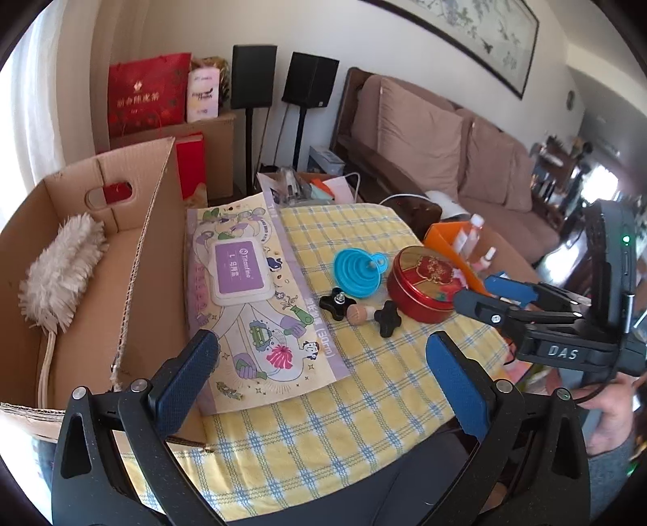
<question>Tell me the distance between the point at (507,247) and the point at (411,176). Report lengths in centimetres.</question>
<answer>approx. 52.9 centimeters</answer>
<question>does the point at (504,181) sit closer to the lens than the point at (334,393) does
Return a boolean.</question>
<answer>false</answer>
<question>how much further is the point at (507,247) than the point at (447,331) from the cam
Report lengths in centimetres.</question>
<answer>approx. 22.3 centimeters</answer>
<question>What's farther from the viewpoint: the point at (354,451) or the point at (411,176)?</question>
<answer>the point at (411,176)</answer>
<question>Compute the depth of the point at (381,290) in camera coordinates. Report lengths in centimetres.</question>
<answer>approx. 32.4 centimeters</answer>
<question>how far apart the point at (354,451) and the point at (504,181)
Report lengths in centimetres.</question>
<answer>approx. 177.4 centimeters</answer>
